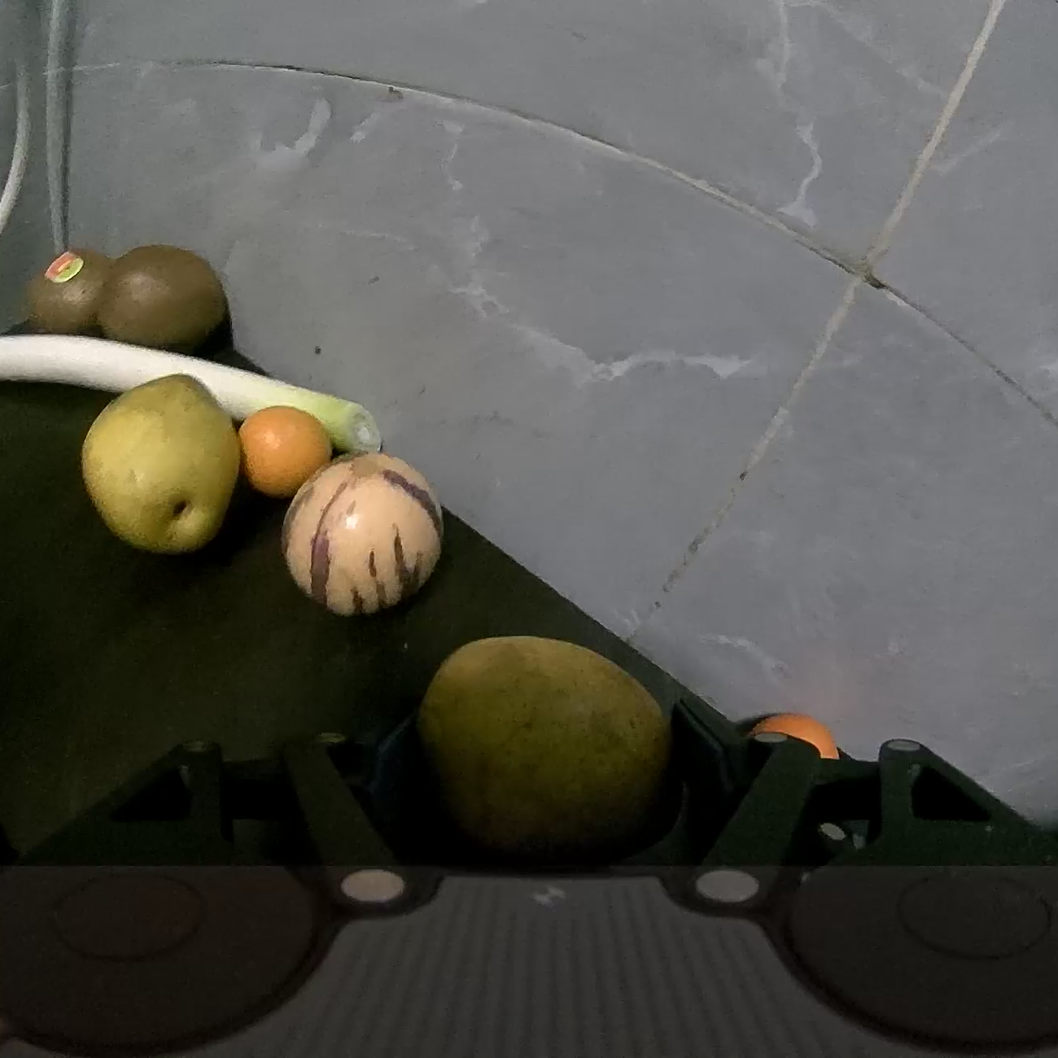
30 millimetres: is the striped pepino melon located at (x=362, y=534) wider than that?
yes
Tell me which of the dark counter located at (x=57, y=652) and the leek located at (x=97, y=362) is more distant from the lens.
The leek lies farther out.
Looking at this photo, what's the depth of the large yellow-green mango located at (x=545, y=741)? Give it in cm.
Maybe 12 centimetres.
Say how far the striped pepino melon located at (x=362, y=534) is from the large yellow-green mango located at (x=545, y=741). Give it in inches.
They're about 3 inches apart.
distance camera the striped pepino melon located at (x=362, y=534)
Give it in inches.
Somewhere near 6 inches.
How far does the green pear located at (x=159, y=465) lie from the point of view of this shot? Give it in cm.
Depth: 14 centimetres.
